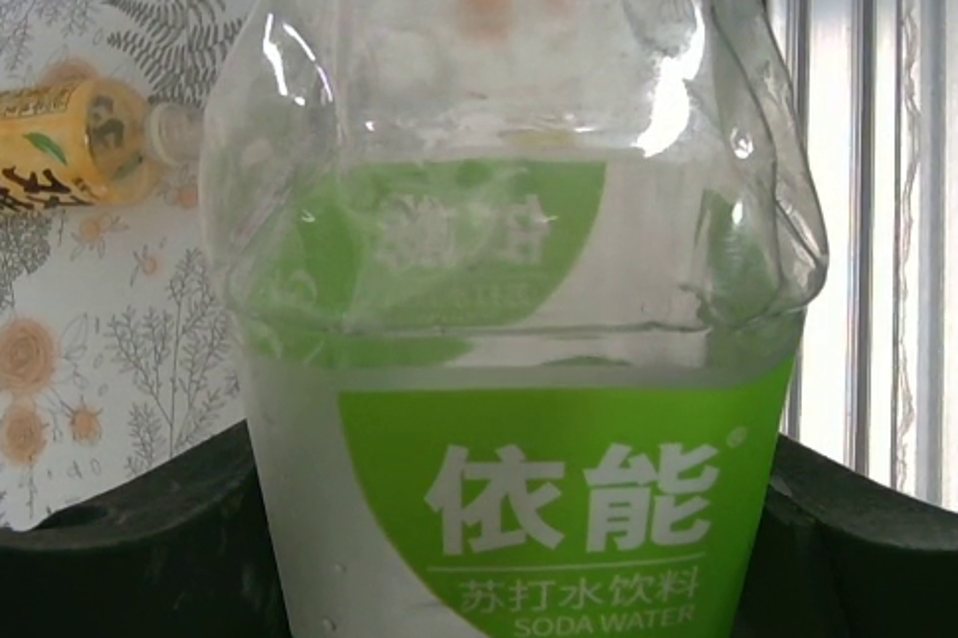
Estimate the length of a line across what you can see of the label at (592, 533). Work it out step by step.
Real size ≈ 3.6 cm
Edges: (392, 545), (756, 525)
Size in pixels = √((756 - 392)² + (545 - 525)²) = 365 px
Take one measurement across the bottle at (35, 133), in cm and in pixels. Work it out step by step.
Real size ≈ 5.9 cm
Edges: (31, 87), (43, 209)
Size in pixels = √((43 - 31)² + (209 - 87)²) = 123 px
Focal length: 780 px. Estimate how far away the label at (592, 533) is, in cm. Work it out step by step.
Distance = focal length · real size / size in pixels = 780 · 3.6 / 365 = 7.7 cm
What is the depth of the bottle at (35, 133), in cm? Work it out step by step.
Distance = focal length · real size / size in pixels = 780 · 5.9 / 123 = 37.4 cm
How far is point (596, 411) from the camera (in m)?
0.066
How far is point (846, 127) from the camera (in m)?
0.361
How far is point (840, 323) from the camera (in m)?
0.352
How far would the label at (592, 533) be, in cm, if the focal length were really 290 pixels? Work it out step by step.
Distance = focal length · real size / size in pixels = 290 · 3.6 / 365 = 2.9 cm
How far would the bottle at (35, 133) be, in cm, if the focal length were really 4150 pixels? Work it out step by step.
Distance = focal length · real size / size in pixels = 4150 · 5.9 / 123 = 199.1 cm
